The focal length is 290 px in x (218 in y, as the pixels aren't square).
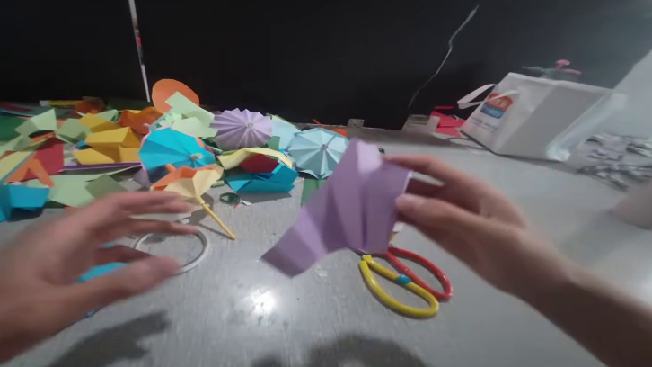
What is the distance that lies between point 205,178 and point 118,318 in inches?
8.16

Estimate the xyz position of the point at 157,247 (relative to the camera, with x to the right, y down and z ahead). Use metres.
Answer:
(-0.206, 0.104, 0.338)

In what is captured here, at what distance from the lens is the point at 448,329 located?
1.126 feet

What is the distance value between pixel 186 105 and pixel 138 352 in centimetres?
48.9

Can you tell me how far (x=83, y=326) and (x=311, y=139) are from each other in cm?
45.8

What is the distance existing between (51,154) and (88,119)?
112mm

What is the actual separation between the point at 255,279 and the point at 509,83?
92.3cm

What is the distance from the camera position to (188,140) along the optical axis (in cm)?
44.1

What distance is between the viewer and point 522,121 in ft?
2.769

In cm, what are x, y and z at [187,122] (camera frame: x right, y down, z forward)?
(-25.4, -14.8, 49.3)

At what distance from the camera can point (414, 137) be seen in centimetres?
92.5

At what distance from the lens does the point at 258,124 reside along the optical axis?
1.838 ft

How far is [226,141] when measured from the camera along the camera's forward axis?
517 millimetres

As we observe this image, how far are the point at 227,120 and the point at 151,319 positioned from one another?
41.0 centimetres

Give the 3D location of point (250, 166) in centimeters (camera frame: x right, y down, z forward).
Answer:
(-13.9, -4.1, 51.5)

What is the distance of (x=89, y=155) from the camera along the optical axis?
45.1 cm

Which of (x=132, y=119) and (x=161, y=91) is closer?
(x=132, y=119)

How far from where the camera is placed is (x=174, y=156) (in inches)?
15.37

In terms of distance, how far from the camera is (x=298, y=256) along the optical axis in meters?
0.208
